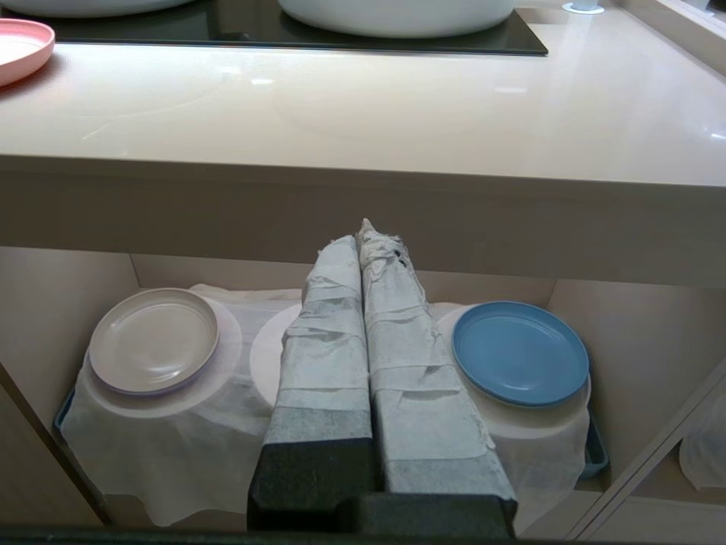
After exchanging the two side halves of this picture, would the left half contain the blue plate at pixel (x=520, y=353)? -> yes
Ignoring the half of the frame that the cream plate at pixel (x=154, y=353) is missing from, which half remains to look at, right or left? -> left
